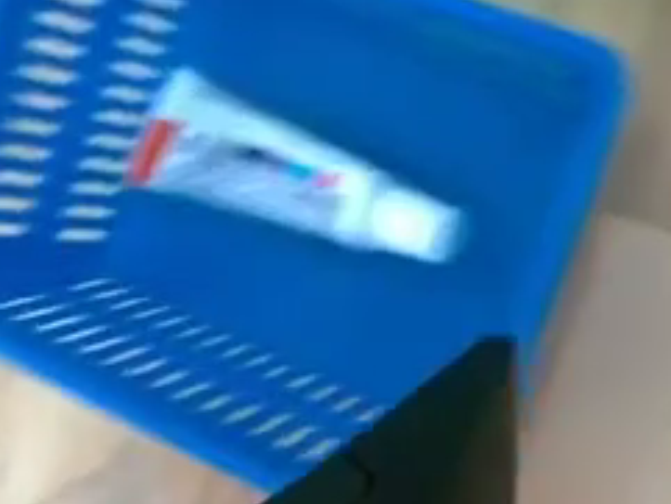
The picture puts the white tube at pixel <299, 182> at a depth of 242mm.
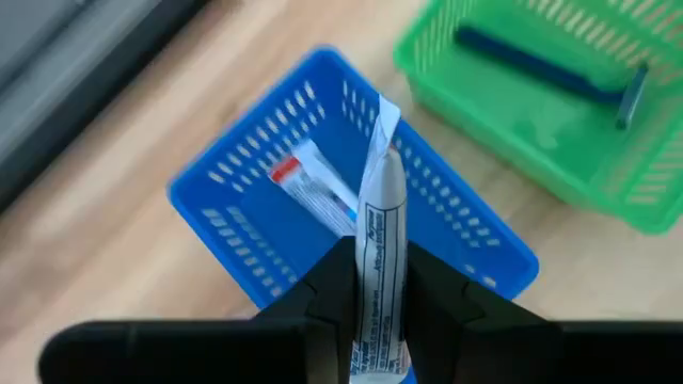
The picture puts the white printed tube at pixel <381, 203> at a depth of 76mm.
